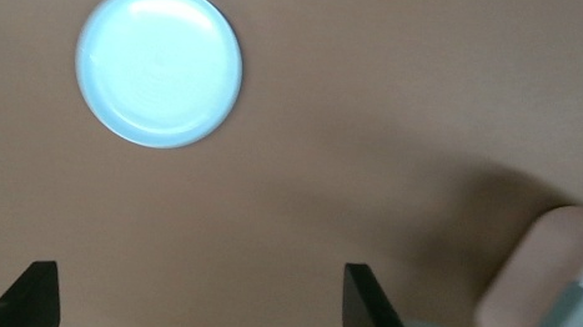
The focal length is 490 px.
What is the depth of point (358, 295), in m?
0.131
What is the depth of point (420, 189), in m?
0.566
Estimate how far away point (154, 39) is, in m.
0.557
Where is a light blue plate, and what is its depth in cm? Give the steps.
Position in the image: (159, 55)
Opposite edges: (76, 64), (241, 64)
Size in the image = 241 − 76 = 165 px
Physical size ≈ 18.9 cm
Distance = focal length × physical size / size in the image = 490 × 18.9 / 165 = 56.1 cm
